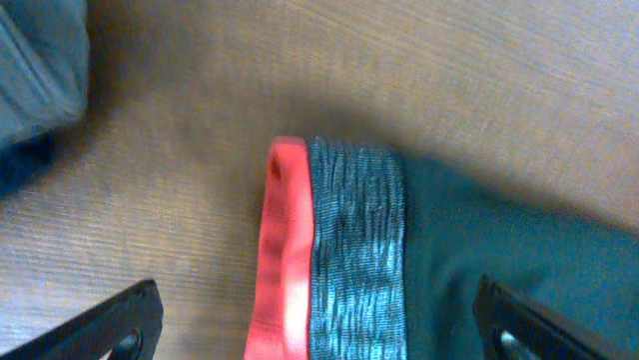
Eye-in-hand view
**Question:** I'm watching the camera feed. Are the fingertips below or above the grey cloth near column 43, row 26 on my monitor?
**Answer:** below

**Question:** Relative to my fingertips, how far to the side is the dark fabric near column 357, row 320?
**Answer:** 1.4 cm to the right

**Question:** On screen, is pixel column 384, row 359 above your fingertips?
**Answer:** no

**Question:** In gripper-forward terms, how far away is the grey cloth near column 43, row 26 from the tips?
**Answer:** approximately 3.2 cm

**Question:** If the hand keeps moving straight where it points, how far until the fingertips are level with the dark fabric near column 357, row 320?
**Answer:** approximately 1.1 cm

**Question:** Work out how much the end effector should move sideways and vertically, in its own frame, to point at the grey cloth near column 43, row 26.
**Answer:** 7.9 cm to the left, 7.1 cm up

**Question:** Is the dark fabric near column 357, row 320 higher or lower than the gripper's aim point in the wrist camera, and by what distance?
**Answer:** 2.3 cm down

